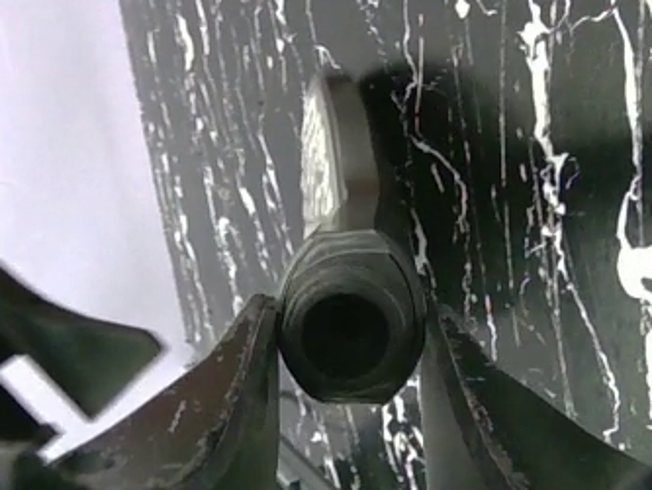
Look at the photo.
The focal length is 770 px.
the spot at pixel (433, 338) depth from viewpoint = 12 cm
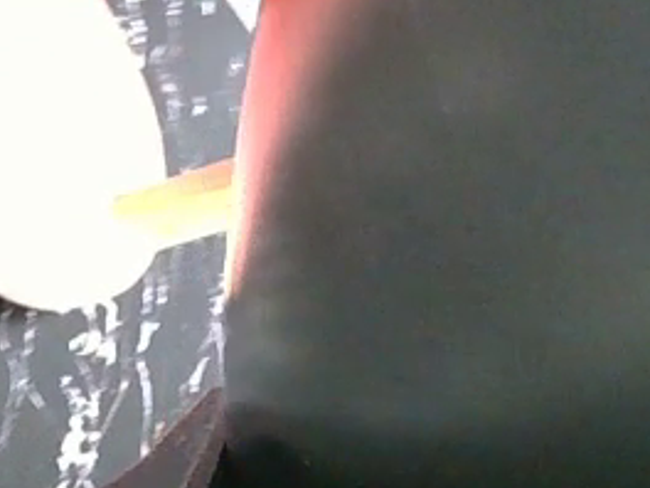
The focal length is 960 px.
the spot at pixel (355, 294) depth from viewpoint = 8 cm
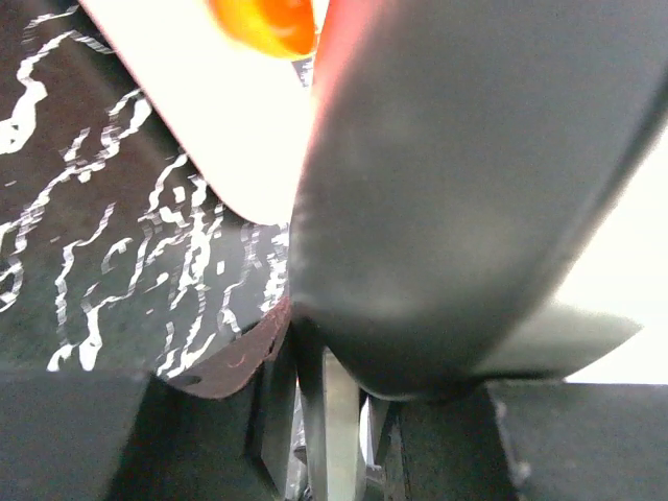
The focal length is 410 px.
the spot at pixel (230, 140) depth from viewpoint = 34 cm
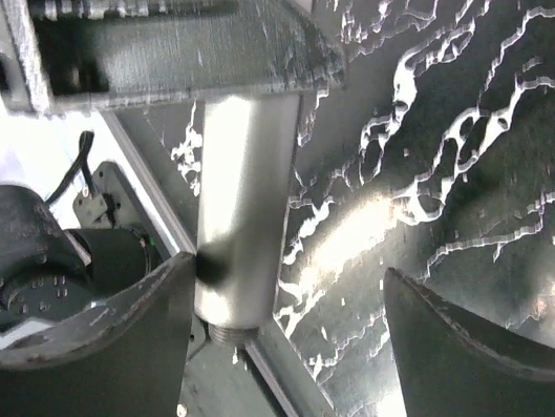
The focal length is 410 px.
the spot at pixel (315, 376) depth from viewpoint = 28 cm
